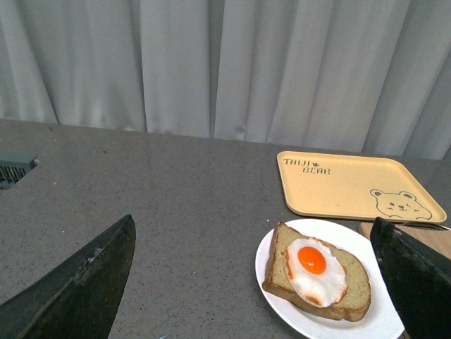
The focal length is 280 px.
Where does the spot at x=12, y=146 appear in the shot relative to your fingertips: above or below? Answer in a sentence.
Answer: In the shot, the spot at x=12, y=146 is above the fingertips.
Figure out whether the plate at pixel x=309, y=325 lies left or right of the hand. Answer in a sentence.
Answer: To center on the plate at pixel x=309, y=325, the arm must translate right.
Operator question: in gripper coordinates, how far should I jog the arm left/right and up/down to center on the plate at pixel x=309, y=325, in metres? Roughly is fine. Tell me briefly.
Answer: It's 0.09m to the right and 0.25m down.
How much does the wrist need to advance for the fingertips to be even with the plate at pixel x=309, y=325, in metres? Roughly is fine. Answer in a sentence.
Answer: The fingertips would draw level with the plate at pixel x=309, y=325 after a forward move of 0.11m.
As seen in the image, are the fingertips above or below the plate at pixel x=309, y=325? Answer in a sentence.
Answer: In the image, the fingertips are above the plate at pixel x=309, y=325.
